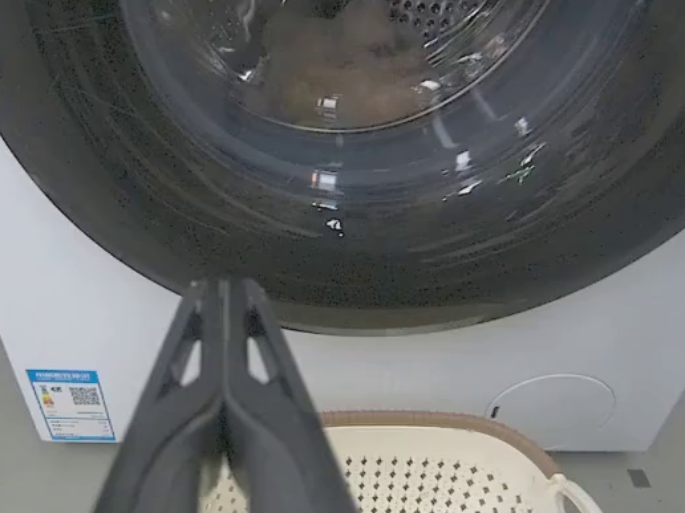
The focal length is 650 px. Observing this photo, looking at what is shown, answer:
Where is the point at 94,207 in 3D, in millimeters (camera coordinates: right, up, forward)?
(-169, 33, 425)

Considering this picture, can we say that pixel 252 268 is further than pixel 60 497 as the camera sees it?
No

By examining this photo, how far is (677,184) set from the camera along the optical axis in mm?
425

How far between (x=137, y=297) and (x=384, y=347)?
214 millimetres

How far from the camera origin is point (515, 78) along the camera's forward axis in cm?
44.7

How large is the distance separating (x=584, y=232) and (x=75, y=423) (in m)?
0.488

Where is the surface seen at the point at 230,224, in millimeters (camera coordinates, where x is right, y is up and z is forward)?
(-79, 22, 448)

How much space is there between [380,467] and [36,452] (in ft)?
1.225

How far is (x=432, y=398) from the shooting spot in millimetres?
614

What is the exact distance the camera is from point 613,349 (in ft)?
1.927

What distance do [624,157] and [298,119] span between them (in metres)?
0.210

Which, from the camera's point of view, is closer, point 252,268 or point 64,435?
point 252,268

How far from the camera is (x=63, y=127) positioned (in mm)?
391

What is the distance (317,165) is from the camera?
48.2cm

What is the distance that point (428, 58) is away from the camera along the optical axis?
0.449 metres

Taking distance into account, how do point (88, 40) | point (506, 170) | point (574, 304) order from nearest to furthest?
point (88, 40) < point (506, 170) < point (574, 304)

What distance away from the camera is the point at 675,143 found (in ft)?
1.347

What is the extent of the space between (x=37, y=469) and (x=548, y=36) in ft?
2.024

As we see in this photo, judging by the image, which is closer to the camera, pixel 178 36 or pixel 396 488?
pixel 178 36

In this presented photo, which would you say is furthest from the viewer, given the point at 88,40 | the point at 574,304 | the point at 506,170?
the point at 574,304

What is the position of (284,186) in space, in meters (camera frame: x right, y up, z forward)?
(-0.043, 0.050, 0.470)

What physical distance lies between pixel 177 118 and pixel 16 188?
0.134 meters

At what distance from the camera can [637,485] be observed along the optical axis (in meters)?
0.692
